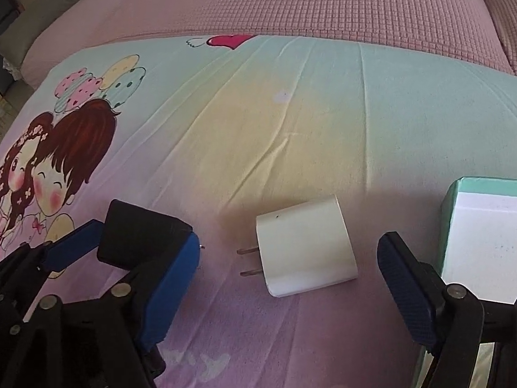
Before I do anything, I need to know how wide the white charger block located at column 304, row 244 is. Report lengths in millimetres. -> 41
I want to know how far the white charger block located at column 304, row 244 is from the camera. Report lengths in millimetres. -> 122
